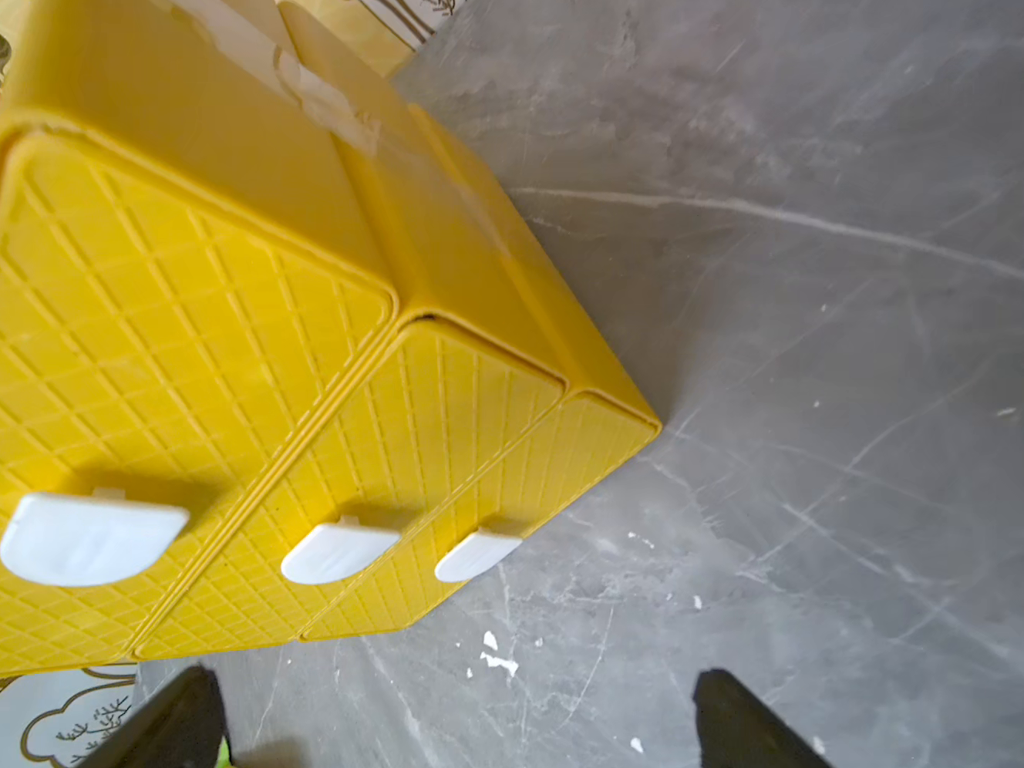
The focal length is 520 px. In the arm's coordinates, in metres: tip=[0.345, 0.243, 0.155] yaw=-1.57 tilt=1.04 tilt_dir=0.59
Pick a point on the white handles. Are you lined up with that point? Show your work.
White handles: at (91, 537)
Going straight down, the gripper lands at: (721, 645)
Gap right in the image ≈ -0.079 m
Gap up in the image ≈ 0.027 m
Image right, in the arm's axes = (cos(yaw), sin(yaw)) = (cos(-1.57), sin(-1.57)) = (0.001, -1.000)
Image up, in the arm's axes = (-sin(yaw), cos(yaw)) = (1.000, 0.001)
Move = gap right × image right + gap up × image up = -0.079 × (0.001, -1.000) + 0.027 × (1.000, 0.001) = (0.027, 0.079) m
New position = tip + move = (0.345, 0.243) + (0.027, 0.079) = (0.372, 0.322) m
Length of the move = √(0.027² + 0.079²) = 0.083 m
Lined up (within 0.02 m)? 0.083 ≥ 0.02, so no
